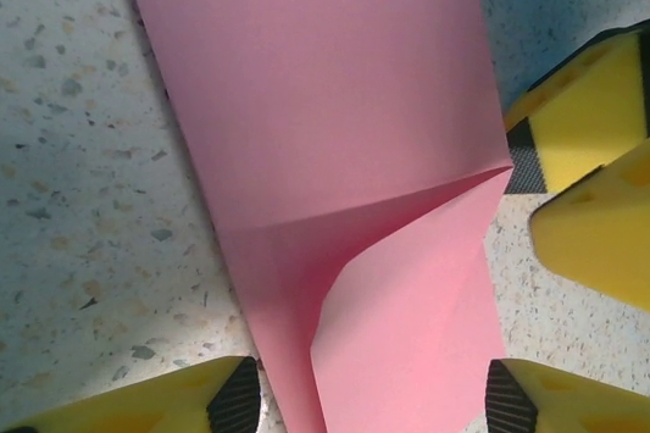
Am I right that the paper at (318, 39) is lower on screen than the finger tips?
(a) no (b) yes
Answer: a
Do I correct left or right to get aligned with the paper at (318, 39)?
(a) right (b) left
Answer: b
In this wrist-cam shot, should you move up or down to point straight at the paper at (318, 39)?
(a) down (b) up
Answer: b
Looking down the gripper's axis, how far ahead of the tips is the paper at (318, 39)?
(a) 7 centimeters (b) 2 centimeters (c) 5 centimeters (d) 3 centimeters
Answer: a
